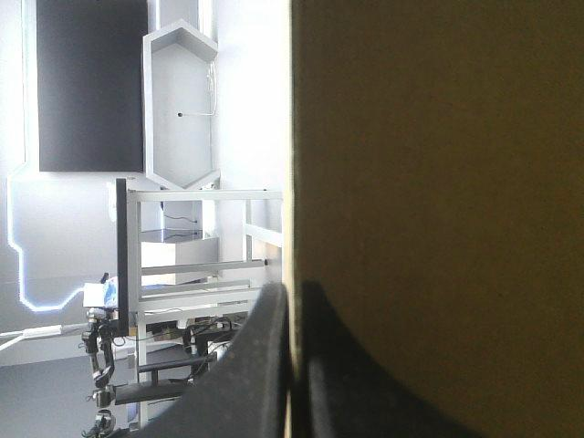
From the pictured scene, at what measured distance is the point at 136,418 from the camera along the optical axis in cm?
252.6

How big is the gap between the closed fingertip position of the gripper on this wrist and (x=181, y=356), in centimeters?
261.3

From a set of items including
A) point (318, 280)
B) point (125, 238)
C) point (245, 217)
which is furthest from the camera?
point (245, 217)

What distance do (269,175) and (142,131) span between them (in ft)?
6.459

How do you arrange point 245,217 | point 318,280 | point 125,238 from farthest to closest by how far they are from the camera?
point 245,217 → point 125,238 → point 318,280

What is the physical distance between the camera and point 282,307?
101 millimetres

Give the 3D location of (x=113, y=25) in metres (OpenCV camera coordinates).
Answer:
(-1.695, -1.665, 4.423)

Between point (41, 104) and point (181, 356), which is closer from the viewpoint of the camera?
point (181, 356)

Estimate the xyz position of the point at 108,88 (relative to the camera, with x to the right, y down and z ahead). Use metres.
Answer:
(-1.756, -1.058, 4.433)

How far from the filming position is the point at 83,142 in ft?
14.468

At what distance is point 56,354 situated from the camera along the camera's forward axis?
4506 millimetres

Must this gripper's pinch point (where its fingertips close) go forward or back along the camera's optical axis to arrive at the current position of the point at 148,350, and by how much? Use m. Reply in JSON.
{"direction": "forward", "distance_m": 2.457}

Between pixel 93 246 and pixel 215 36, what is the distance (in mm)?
2384

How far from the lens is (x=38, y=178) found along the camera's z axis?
4.264 metres

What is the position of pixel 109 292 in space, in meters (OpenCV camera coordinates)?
(-0.886, 0.476, 2.248)

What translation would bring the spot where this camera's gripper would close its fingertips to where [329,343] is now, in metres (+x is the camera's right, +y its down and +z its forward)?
(0.006, -0.004, -0.035)

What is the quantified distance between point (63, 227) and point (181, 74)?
1876mm

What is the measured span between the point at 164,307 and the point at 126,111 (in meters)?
2.662

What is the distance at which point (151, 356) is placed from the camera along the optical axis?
8.260 feet

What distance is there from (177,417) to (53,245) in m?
4.805

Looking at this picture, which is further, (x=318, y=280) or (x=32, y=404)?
(x=32, y=404)

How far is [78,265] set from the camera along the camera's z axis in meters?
4.372

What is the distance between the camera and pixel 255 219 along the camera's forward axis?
348.4cm

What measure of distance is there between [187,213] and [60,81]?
6.058ft

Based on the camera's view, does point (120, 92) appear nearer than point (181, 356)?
No

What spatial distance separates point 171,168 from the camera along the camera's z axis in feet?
15.081

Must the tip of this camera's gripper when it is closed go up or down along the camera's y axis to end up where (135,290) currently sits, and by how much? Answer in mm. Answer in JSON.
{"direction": "down", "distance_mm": 425}
